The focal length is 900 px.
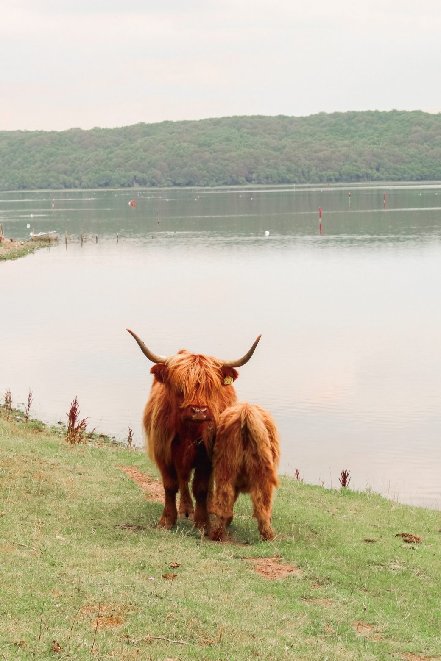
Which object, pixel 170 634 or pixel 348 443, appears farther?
pixel 348 443

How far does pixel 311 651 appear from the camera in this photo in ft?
20.6

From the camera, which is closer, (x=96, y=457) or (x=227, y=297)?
(x=96, y=457)

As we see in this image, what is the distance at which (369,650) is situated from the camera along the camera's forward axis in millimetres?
6560

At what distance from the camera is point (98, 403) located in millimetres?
21400

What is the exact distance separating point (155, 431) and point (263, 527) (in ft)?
5.07

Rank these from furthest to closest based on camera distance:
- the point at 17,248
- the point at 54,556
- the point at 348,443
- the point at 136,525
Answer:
the point at 17,248, the point at 348,443, the point at 136,525, the point at 54,556

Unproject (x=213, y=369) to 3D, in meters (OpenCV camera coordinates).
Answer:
(-0.08, 0.41, 9.49)

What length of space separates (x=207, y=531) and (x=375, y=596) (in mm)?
2211

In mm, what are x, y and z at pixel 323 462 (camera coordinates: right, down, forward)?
(1942, 2497, 16995)

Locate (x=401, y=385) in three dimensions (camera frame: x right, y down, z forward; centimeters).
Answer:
(481, 147, 2395)

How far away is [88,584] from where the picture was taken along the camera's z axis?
712 cm

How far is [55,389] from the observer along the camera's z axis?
23105 millimetres

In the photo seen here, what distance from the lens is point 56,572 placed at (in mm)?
7374

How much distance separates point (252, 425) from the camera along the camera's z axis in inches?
362

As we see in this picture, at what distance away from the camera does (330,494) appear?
41.9ft

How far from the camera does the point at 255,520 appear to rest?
10.3m

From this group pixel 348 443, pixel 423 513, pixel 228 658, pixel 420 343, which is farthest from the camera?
pixel 420 343

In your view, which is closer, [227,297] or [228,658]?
[228,658]

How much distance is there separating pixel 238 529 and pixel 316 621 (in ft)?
9.33

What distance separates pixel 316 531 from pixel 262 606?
2.85m

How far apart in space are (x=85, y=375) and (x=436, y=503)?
12875mm

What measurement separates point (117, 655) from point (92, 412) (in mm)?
15053
